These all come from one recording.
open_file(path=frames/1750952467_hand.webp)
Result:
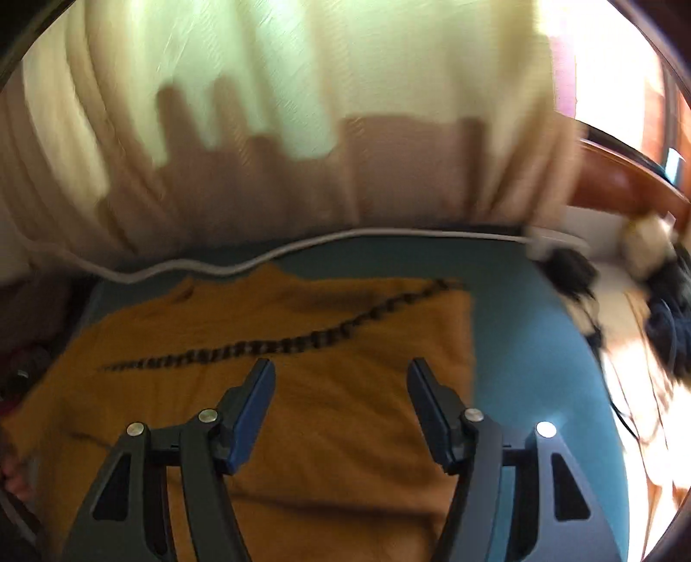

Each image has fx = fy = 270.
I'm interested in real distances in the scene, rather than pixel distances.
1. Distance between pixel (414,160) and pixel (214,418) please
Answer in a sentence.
Measured in 3D, the distance from pixel (414,160) to pixel (214,418) is 10.7 inches.
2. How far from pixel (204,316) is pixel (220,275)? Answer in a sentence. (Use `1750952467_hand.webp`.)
The Euclidean distance from pixel (220,275) to pixel (204,316) measures 2.3 inches.
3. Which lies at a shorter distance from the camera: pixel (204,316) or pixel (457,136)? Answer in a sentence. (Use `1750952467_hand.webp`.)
Between pixel (204,316) and pixel (457,136), the one closer to the camera is pixel (457,136).
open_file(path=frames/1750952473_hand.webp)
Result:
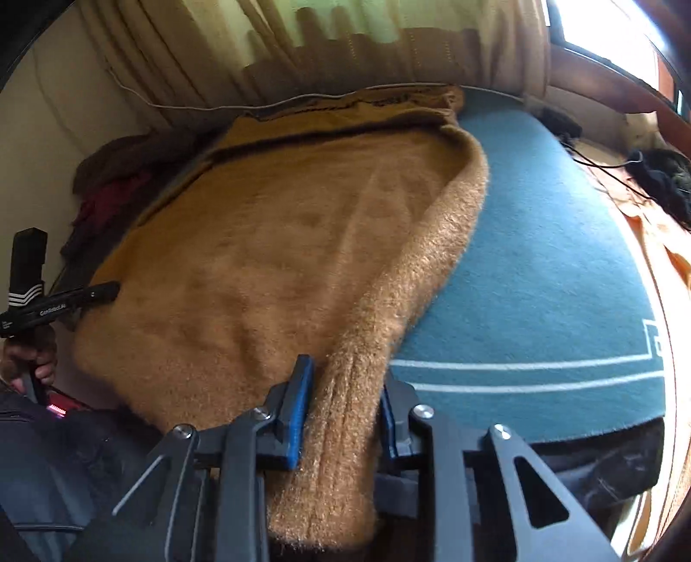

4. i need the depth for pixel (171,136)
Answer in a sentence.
Pixel (171,136) is at a depth of 21.8 inches.
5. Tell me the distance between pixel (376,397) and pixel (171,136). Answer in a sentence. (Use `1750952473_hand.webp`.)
Pixel (376,397) and pixel (171,136) are 33.6 inches apart.
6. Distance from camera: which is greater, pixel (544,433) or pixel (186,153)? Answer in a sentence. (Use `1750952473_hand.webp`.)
Depth comparison of pixel (544,433) and pixel (186,153): the farther is pixel (186,153).
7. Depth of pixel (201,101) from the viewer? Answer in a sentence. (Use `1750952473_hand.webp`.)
Pixel (201,101) appears at a camera distance of 18.6 inches.
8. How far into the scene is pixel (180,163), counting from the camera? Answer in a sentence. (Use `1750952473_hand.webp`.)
From where the picture was taken, pixel (180,163) is about 20.1 inches away.
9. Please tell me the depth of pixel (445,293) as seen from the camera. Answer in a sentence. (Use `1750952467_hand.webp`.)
Pixel (445,293) sits 8.8 inches from the camera.
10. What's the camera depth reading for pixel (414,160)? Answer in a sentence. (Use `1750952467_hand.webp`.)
The z-distance from the camera to pixel (414,160) is 9.4 inches.
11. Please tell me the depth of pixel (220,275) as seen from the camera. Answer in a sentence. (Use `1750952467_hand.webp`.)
The photo places pixel (220,275) at a depth of 11.4 inches.
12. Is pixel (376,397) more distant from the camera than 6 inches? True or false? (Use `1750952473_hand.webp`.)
False.
